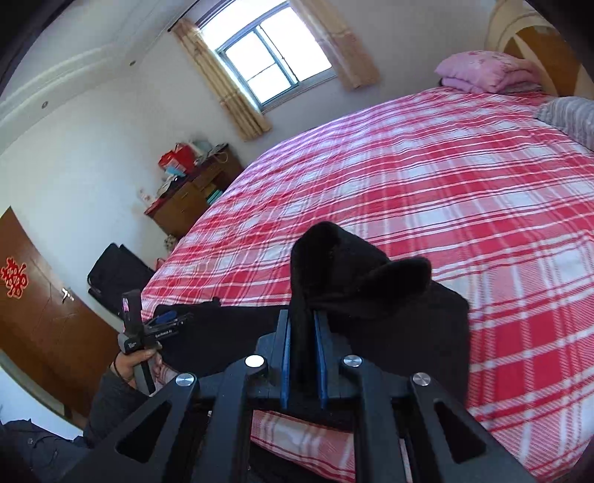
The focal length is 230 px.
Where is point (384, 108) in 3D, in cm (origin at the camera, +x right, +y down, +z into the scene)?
(45.6, -78.0, 97.7)

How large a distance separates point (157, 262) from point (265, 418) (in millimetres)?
2324

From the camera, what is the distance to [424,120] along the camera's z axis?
0.62 metres

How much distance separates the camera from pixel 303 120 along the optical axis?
2096 mm

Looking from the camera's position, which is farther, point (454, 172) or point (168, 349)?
point (168, 349)

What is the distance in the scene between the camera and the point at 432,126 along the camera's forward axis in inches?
21.64

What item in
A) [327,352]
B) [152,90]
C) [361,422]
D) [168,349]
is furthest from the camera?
[152,90]

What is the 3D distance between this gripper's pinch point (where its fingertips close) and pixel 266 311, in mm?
239

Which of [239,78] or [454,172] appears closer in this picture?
[454,172]

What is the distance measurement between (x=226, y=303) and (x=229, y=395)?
41.0 cm

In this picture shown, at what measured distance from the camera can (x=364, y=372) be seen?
72 mm

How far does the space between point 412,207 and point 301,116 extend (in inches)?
85.79

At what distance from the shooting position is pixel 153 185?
2171 millimetres

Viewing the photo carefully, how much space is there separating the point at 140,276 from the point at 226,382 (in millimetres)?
2357

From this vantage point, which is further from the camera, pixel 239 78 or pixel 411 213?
pixel 239 78

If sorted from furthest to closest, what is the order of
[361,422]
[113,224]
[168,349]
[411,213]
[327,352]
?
[113,224], [168,349], [411,213], [327,352], [361,422]

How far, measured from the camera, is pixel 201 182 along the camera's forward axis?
2173mm

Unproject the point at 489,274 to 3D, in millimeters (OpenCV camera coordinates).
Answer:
(207, 20, 185)

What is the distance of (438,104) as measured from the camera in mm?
680

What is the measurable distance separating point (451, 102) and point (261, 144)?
2.18 m

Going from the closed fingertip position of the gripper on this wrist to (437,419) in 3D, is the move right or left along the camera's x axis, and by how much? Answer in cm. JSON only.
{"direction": "right", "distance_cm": 4.1}

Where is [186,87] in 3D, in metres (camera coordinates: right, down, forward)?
(-1.370, -2.061, 2.002)

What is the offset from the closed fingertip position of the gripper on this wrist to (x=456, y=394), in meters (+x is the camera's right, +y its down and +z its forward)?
(0.136, 0.084, 0.006)

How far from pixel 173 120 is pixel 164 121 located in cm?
14.7

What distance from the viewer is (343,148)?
2.483 feet

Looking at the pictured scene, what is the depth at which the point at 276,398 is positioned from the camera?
0.07 metres

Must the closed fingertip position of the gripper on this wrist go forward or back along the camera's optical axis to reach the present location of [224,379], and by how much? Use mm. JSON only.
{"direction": "back", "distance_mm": 60}
